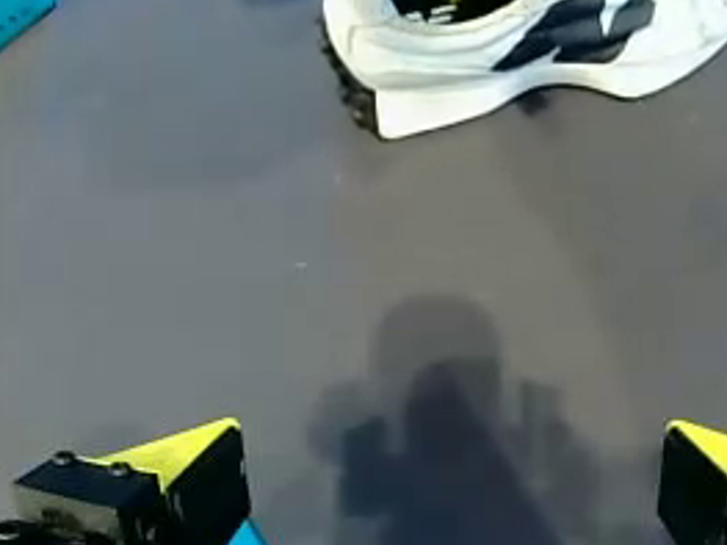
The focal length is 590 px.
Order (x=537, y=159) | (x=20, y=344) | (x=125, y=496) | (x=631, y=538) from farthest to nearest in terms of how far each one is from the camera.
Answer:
1. (x=20, y=344)
2. (x=537, y=159)
3. (x=631, y=538)
4. (x=125, y=496)

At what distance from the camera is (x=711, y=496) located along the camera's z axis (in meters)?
0.08

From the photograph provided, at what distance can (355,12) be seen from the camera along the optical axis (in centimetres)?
26.4

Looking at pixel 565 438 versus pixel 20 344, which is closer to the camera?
pixel 565 438

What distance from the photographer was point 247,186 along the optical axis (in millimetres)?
355

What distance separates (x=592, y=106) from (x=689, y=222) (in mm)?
94

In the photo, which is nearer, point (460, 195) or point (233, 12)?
point (460, 195)

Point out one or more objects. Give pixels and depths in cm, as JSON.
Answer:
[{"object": "shoe", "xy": [545, 29], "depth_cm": 27.2}]

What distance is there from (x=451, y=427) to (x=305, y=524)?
10.0 centimetres

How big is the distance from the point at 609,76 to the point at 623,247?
10.5 cm

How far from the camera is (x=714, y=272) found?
297mm

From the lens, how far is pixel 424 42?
0.27 m

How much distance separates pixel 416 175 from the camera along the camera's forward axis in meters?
0.34

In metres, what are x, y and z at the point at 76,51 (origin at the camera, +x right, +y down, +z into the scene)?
(-0.238, -0.167, 0.407)

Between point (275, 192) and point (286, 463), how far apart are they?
0.16 m

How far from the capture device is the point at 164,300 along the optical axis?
1.143ft

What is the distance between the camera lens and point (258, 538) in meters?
0.31

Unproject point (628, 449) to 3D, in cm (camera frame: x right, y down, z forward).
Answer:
(14.1, 10.1, 28.7)
